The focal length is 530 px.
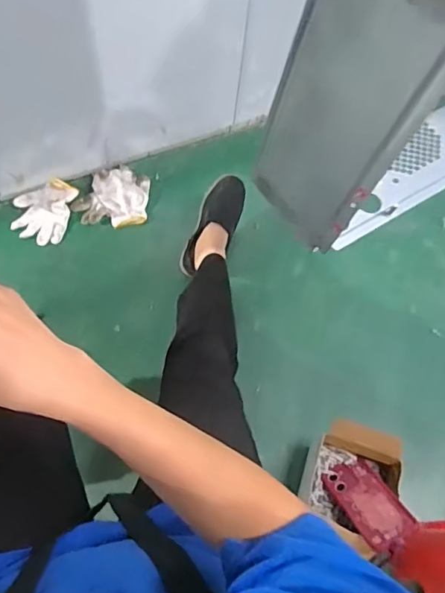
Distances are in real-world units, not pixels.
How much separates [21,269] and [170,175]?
1.433 ft

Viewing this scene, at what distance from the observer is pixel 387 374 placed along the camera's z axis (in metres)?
1.20

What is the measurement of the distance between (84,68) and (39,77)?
0.10 metres

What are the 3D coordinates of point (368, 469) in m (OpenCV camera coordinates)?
(0.248, 0.303, 0.966)

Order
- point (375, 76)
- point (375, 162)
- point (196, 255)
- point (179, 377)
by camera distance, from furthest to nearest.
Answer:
point (196, 255) → point (179, 377) → point (375, 162) → point (375, 76)

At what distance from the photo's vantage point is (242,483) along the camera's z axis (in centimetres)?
37.5

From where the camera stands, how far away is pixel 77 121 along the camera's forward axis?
119.1 centimetres

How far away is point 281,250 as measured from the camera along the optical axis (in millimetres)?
1226

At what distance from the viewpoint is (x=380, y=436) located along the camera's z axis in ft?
3.09

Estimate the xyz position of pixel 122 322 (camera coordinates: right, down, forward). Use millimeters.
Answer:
(-223, 57, 1133)

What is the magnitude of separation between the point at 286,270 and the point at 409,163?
691 mm

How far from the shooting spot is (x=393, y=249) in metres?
1.27

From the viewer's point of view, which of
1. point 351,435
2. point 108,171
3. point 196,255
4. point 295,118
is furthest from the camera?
point 108,171

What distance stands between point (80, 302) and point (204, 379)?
0.48 meters

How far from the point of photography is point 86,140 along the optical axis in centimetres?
123.0

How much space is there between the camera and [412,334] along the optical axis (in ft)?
3.99

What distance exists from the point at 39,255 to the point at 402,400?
2.862ft

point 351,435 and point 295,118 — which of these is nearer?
point 295,118

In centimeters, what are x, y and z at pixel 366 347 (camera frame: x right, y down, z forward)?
(30.3, 11.1, 120.0)

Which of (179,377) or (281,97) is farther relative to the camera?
(179,377)

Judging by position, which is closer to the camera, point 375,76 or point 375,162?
point 375,76

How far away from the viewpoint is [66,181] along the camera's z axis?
1.28 m

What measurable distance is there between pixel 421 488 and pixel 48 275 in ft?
2.94
